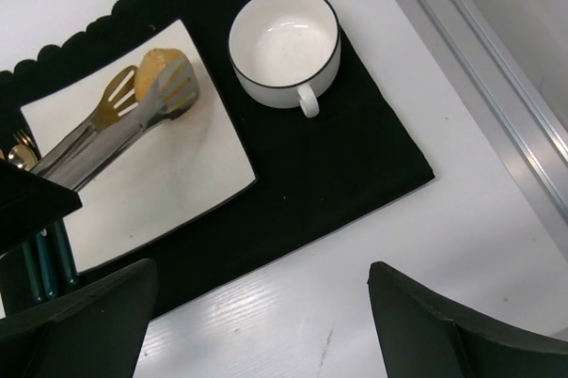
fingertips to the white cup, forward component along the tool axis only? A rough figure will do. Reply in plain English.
The white cup is 313mm ahead.

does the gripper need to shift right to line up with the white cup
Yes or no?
Yes.

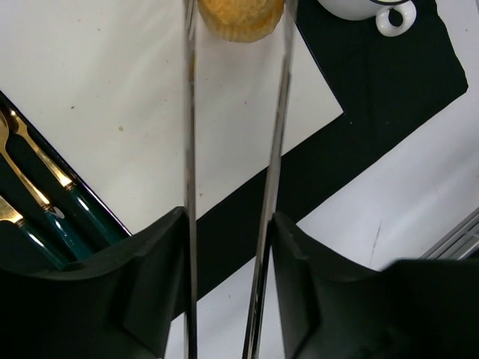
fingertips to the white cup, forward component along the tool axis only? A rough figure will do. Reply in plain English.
The white cup is 171mm ahead.

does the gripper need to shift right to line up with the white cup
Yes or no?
Yes.

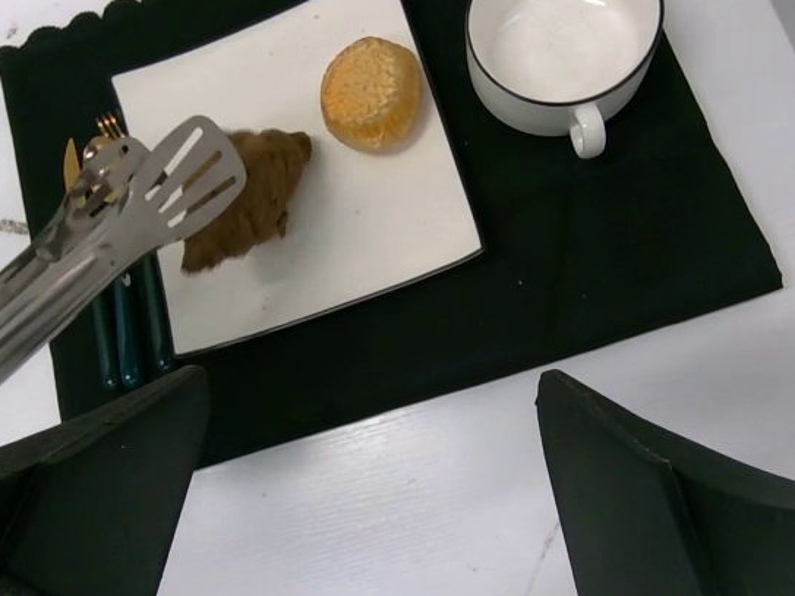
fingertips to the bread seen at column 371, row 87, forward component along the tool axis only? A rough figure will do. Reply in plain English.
The bread seen at column 371, row 87 is 237mm ahead.

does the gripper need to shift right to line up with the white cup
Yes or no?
Yes.

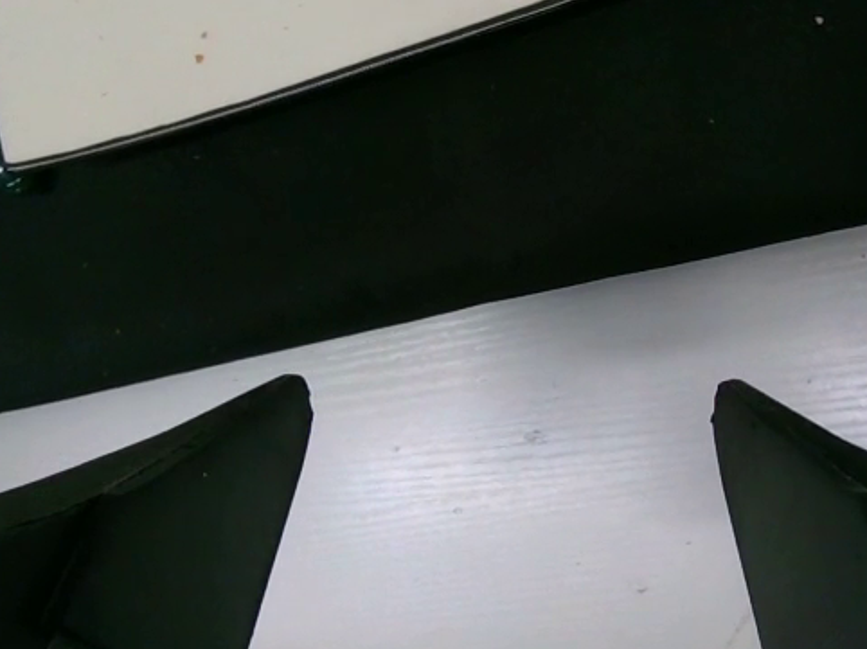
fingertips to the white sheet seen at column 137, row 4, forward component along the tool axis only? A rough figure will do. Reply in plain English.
The white sheet seen at column 137, row 4 is 104mm ahead.

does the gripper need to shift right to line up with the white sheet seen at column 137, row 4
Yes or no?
No.

